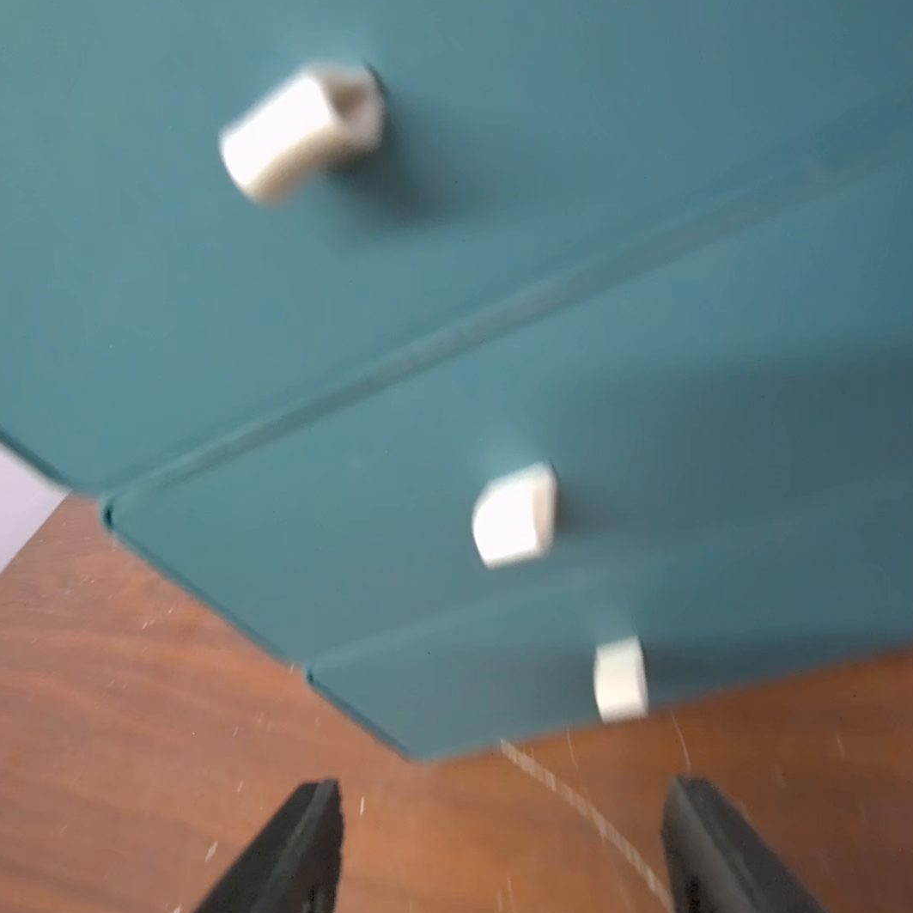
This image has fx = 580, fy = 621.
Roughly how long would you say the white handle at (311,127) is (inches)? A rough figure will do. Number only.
1

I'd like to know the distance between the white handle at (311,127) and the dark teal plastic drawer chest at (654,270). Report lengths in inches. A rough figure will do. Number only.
2

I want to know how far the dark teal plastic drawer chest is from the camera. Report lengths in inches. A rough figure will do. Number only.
4

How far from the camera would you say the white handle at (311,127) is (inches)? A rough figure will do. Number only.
3

